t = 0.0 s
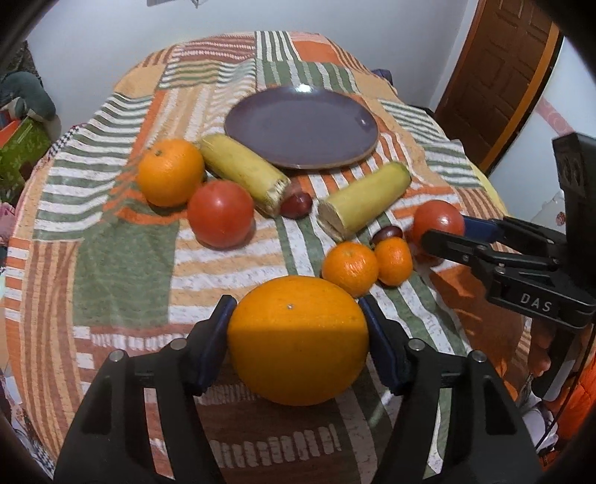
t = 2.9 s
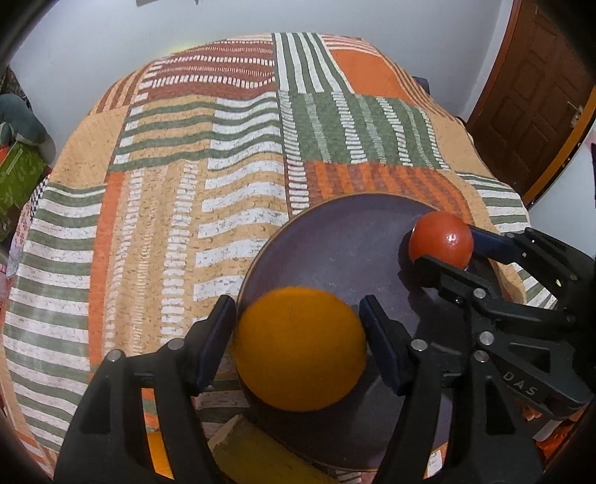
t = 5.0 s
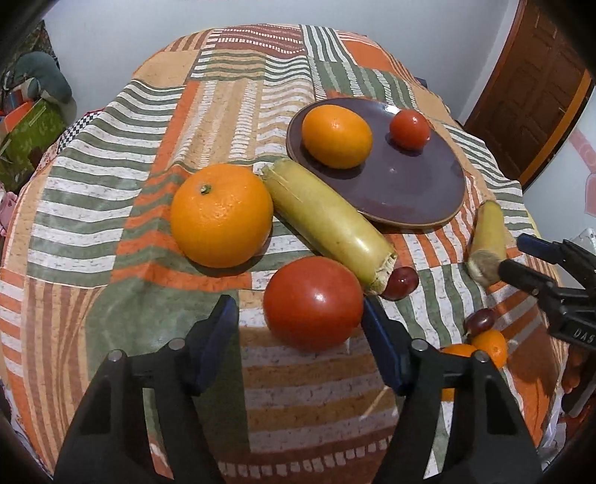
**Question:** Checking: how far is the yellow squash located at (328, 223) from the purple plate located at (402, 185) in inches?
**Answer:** approximately 4.3 inches

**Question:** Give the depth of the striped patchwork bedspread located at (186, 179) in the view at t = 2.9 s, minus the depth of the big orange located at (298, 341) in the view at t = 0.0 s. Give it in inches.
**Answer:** 4.1 inches

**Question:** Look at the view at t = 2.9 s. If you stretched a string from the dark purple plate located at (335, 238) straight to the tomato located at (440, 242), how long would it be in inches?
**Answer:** approximately 2.7 inches

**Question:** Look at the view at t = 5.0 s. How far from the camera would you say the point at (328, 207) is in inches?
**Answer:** approximately 5.4 inches

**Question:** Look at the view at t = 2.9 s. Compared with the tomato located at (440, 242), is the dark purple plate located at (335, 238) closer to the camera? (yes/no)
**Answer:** no

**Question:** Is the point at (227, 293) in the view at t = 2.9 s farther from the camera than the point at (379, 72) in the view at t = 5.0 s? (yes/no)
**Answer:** no

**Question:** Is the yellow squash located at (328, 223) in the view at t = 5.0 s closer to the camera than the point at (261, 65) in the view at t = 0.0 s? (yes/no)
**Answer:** yes

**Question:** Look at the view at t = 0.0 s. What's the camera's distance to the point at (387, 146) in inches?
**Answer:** approximately 10.2 inches

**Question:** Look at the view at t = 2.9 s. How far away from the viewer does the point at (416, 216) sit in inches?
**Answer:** approximately 6.2 inches

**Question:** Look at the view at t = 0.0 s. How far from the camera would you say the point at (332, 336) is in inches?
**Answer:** approximately 3.2 inches

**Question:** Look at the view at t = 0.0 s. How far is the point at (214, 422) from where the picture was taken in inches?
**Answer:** approximately 3.5 inches

